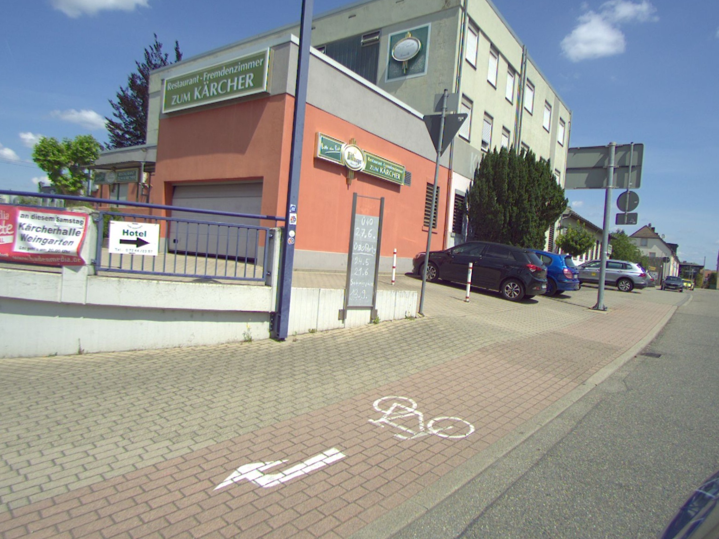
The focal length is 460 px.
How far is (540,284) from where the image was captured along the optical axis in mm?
12603

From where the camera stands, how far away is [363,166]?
42.8 feet

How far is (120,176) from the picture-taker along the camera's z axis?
15.7m

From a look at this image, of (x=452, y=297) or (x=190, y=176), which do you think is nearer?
(x=452, y=297)

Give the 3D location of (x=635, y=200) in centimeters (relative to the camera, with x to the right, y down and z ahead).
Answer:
(790, -192, 1351)

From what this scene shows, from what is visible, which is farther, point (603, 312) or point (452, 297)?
point (603, 312)

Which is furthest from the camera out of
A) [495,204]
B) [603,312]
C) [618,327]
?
[495,204]

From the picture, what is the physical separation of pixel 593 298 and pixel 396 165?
775cm

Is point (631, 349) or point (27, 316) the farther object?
point (631, 349)

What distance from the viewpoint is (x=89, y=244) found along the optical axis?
5671 mm

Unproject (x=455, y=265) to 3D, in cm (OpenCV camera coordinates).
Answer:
(281, -12, 1365)

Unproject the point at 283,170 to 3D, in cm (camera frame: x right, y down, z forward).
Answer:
(-180, -224, 1074)

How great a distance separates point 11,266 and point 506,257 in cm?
1123

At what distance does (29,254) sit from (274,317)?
318cm

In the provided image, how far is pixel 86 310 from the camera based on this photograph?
578 centimetres

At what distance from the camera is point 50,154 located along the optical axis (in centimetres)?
2341

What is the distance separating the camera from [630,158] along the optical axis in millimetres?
13628

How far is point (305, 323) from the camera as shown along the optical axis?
22.5 feet

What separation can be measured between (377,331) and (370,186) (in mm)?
7336

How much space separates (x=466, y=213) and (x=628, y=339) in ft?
35.4

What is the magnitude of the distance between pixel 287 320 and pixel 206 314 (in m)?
1.10

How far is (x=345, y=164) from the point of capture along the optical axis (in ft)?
40.9

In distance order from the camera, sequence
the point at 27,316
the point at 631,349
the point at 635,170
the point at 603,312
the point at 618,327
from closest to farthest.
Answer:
the point at 27,316
the point at 631,349
the point at 618,327
the point at 603,312
the point at 635,170
